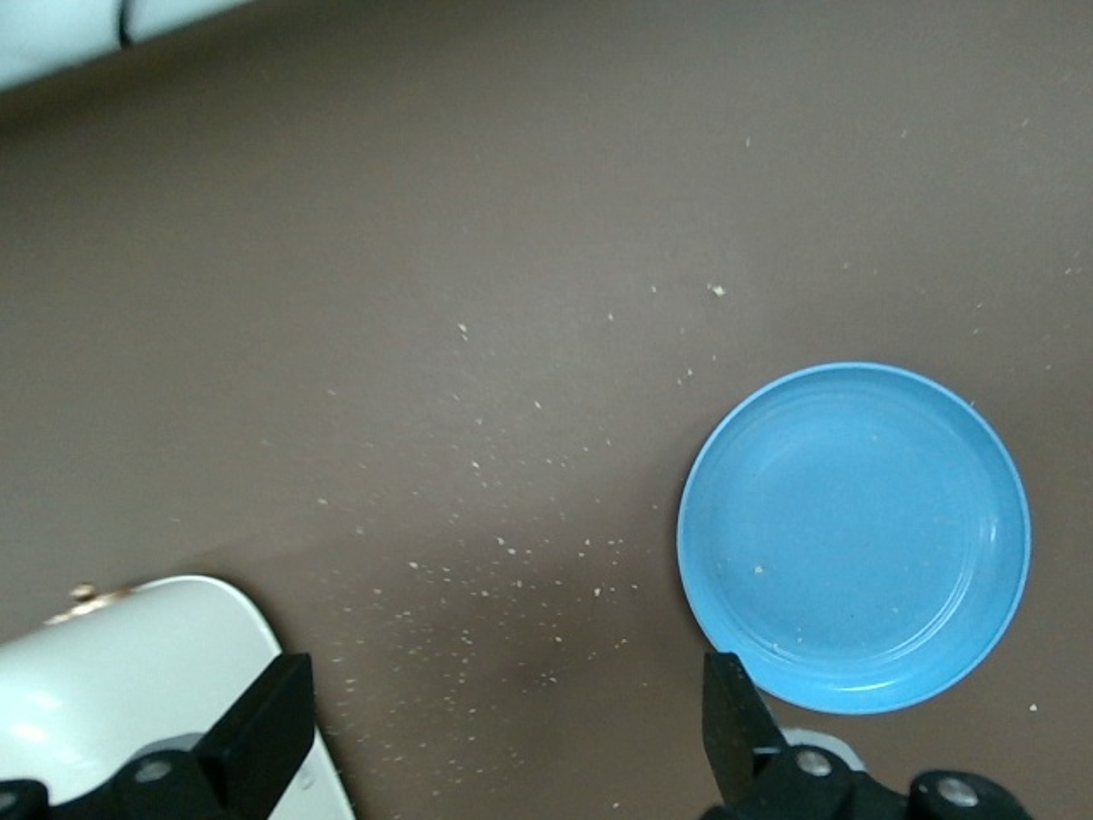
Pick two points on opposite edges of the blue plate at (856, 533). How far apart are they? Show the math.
Actual size ≈ 19.7 cm
Opposite edges: (730, 413), (979, 662)
Size in the image = √((979 - 730)² + (662 - 413)²) = 352 px
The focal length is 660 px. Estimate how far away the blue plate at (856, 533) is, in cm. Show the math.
Distance from the camera = focal length × actual size / size in the image = 660 × 19.7 / 352 = 36.9 cm
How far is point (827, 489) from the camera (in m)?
0.39
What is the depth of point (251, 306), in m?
0.40
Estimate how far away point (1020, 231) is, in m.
0.40
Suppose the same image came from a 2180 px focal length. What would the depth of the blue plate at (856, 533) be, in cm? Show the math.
Distance from the camera = focal length × actual size / size in the image = 2180 × 19.7 / 352 = 122.0 cm
